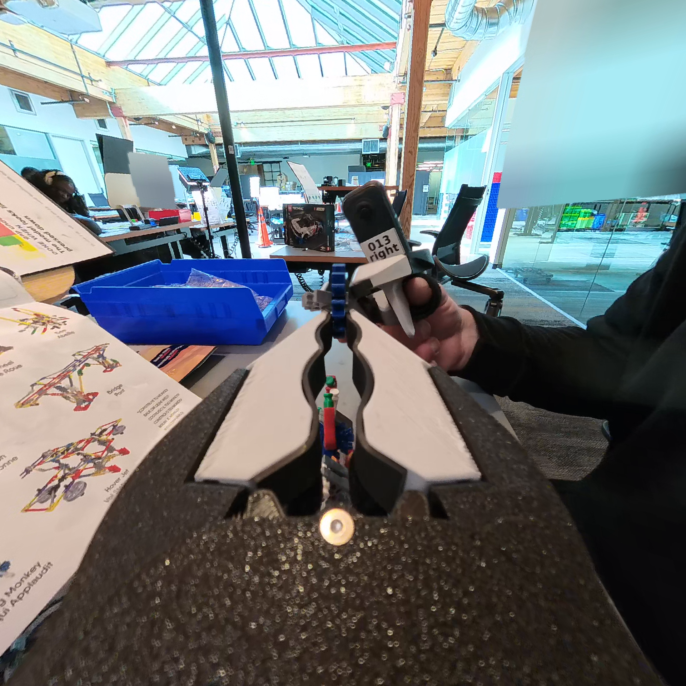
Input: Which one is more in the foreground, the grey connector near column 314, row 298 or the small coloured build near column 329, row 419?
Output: The grey connector is in front.
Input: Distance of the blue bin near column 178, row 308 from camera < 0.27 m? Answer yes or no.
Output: No.
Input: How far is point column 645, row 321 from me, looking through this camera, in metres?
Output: Roughly 0.302 m.
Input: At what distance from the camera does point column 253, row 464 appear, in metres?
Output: 0.066 m from the camera.
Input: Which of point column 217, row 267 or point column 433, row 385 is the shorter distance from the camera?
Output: It looks like point column 433, row 385 is nearer.
